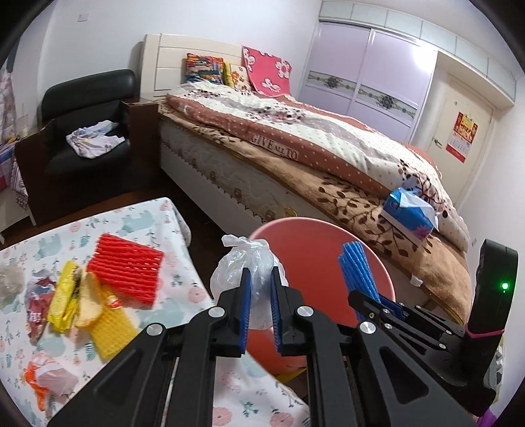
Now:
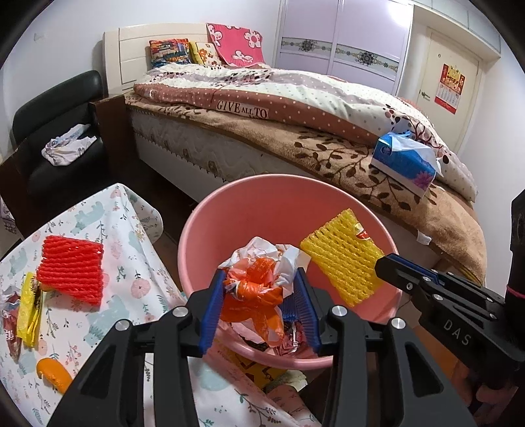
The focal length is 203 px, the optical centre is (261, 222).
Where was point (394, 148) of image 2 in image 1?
[401, 204]
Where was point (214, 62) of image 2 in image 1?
[244, 87]
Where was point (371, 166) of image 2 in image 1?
[380, 216]
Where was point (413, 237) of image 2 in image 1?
[407, 279]
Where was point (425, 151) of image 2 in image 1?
[427, 208]
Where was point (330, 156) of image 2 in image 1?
[347, 204]
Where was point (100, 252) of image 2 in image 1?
[160, 259]
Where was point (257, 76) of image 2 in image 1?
[289, 114]
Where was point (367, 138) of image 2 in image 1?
[379, 190]
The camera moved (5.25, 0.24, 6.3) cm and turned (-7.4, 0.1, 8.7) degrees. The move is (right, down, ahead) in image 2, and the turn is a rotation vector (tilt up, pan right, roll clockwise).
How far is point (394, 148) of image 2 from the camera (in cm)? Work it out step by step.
Match in image 1: (401, 204)
Lens distortion: too large to triangulate
Depth by eye ~ 29.2 cm
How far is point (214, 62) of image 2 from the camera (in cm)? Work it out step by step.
Match in image 1: (244, 87)
Lens distortion: too large to triangulate
Depth by eye ~ 137.3 cm
